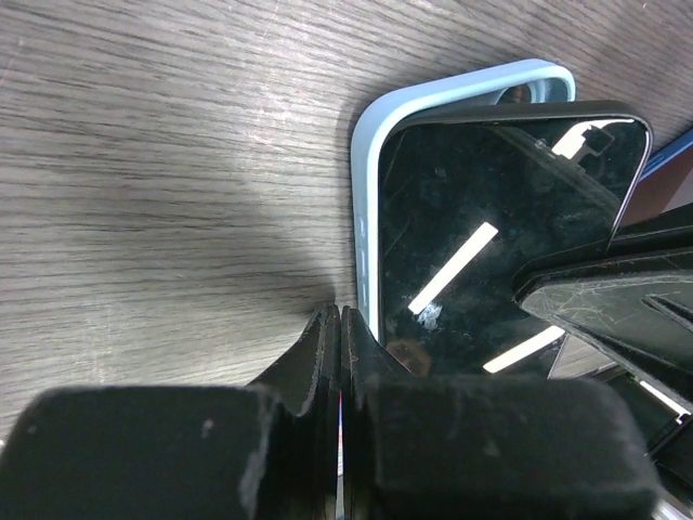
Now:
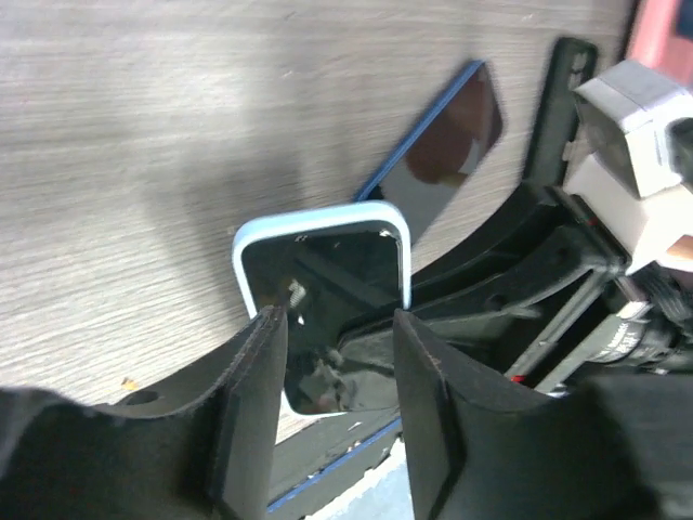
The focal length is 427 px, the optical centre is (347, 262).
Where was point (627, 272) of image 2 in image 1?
out of view
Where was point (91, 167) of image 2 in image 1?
[414, 34]
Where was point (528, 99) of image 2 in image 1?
out of view
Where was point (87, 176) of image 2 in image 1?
[402, 45]
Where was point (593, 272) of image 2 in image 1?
out of view
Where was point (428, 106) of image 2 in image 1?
out of view
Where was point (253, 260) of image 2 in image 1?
moved
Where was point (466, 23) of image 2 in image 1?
out of view
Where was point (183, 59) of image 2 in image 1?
out of view
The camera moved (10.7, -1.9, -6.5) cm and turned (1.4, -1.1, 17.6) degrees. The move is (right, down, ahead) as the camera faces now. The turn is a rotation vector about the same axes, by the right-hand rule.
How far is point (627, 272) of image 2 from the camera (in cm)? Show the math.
Same point in image 1: out of view, so can't triangulate
Estimated depth: about 17.0 cm
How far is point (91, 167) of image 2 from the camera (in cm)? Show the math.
Same point in image 1: (414, 34)
Lens distortion: small
Without the rotation = (414, 34) rotated by (-1.4, 1.1, -17.6) degrees = (352, 36)
Shift in x = 352 - 91 = 261 px
Pixels from centre = 352 - 347 = 5 px
Depth = (focal length * move right - pixels from centre * move ahead) / shift = (427 * 10.7 - 5 * (-6.5)) / 261 = (4568.9 - (-32.5)) / 261 = 4601.4 / 261 = 17.6 cm
